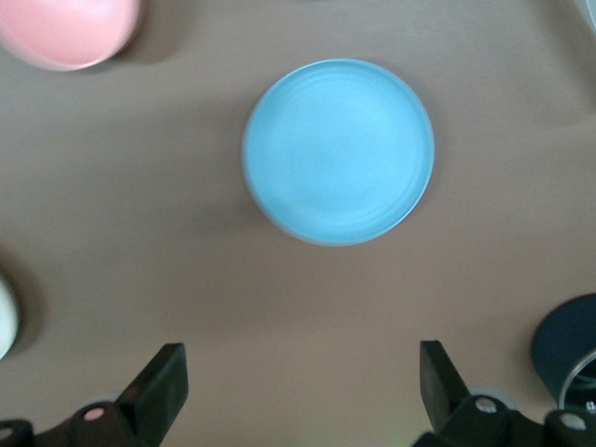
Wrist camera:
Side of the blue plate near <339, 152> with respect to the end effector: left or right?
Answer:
The blue plate near <339, 152>? right.
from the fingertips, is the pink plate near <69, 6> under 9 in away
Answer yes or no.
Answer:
No.
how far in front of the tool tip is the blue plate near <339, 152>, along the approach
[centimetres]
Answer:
About 29.2 cm.
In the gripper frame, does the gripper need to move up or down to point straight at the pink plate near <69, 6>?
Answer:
For pointing at the pink plate near <69, 6>, the required vertical shift in gripper coordinates is up.
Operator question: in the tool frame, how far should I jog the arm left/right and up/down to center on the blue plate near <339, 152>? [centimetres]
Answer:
Shift 2.3 cm to the right and 8.3 cm up.
